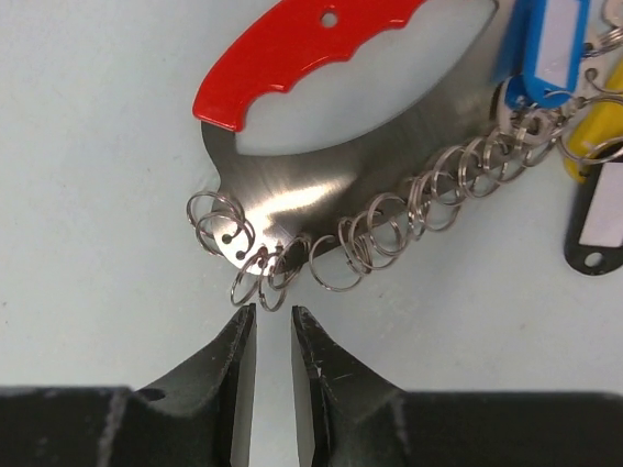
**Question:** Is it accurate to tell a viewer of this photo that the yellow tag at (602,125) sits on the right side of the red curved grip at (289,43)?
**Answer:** Yes

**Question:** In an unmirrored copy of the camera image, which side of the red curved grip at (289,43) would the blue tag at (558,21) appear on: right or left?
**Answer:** Right

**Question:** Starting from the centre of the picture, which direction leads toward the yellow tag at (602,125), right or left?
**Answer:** Right

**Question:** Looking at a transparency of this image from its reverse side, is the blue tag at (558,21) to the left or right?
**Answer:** Left

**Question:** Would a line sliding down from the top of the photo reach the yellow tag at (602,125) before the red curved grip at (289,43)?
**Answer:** No

